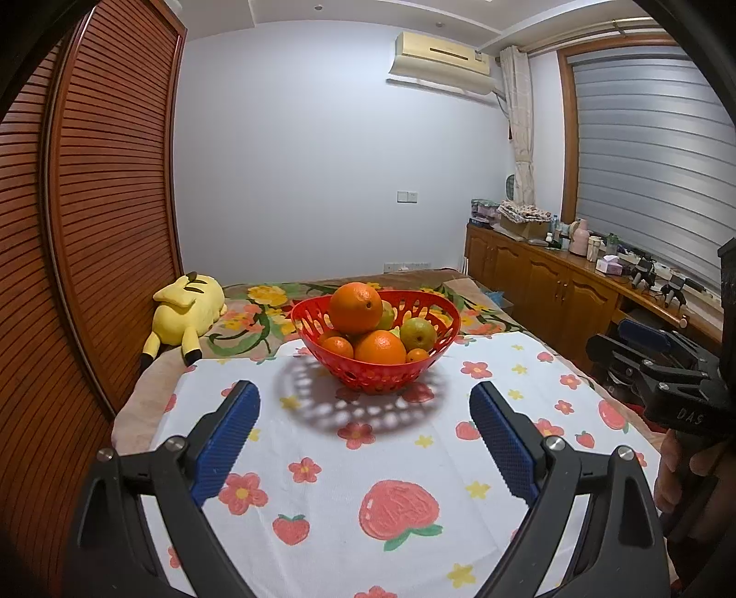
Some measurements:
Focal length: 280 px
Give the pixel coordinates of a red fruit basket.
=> (416,368)
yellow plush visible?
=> yes
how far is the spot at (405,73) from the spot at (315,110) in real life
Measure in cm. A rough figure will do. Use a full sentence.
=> The spot at (315,110) and the spot at (405,73) are 76 centimeters apart.
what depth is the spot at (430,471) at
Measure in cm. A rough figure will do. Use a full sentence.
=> The range from the camera to the spot at (430,471) is 27 centimeters.
